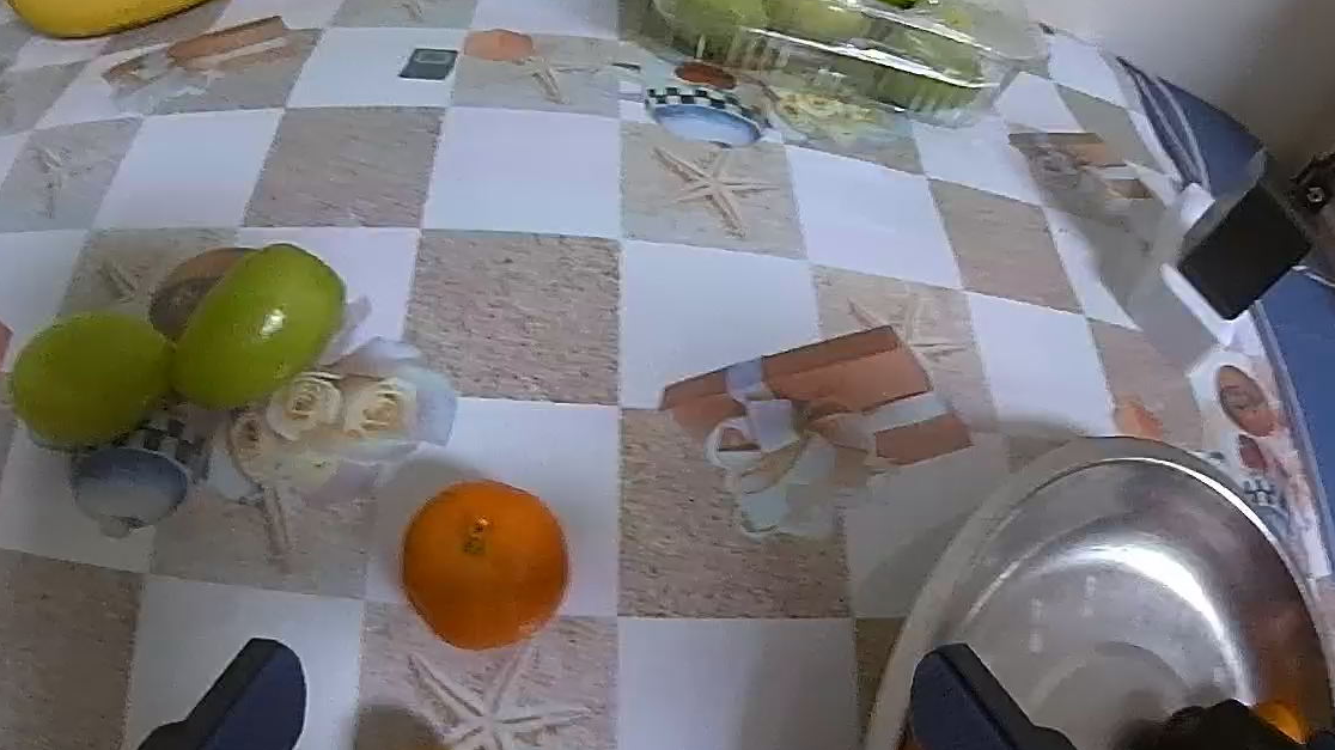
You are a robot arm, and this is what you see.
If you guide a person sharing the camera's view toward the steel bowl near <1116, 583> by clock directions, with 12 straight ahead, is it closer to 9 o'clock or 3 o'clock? 3 o'clock.
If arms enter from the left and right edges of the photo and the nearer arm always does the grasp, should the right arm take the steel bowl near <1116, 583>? Yes.
